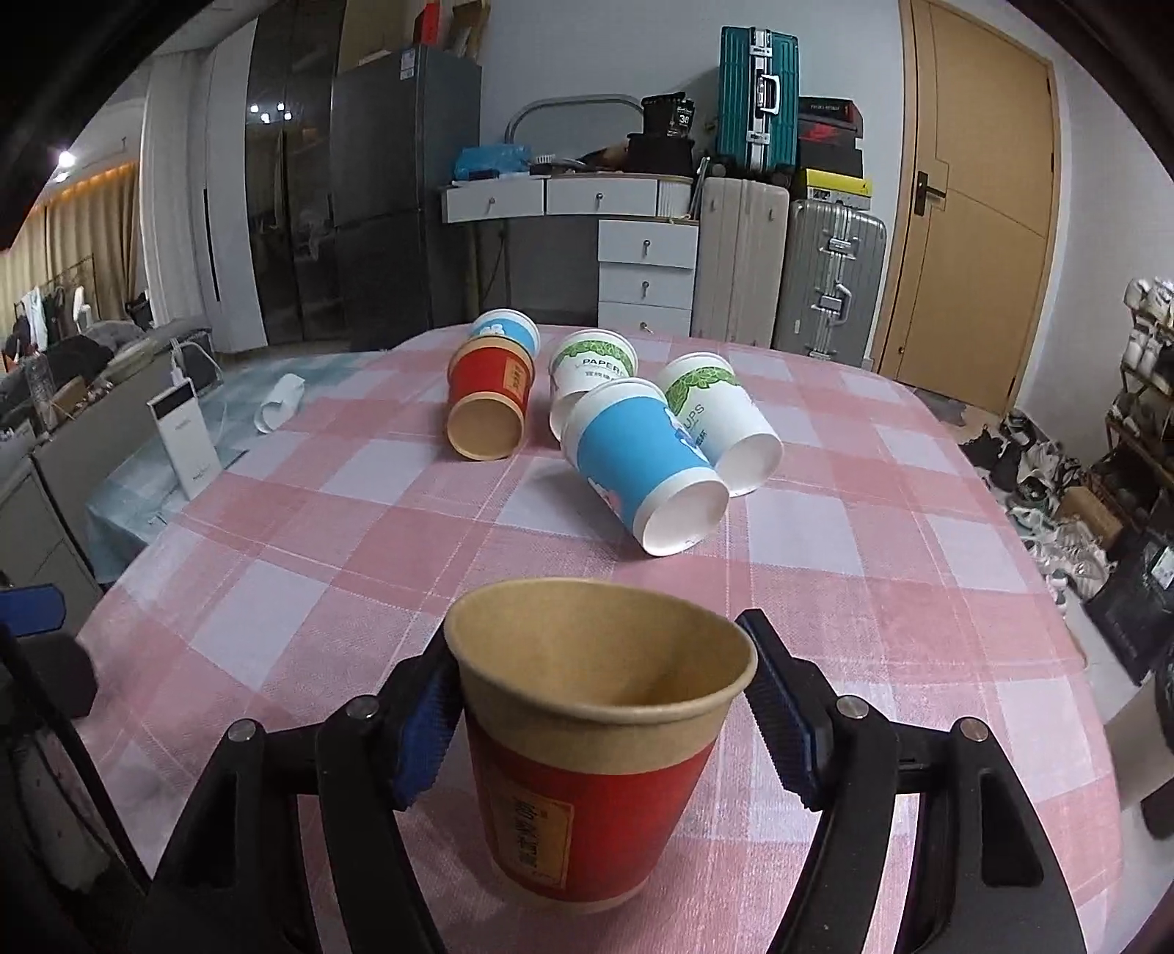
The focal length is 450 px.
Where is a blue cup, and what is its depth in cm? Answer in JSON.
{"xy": [625, 442], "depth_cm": 22.9}
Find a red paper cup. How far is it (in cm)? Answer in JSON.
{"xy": [601, 693], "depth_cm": 11.7}
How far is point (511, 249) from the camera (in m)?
1.825
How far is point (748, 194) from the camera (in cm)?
117.2
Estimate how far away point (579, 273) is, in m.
1.842
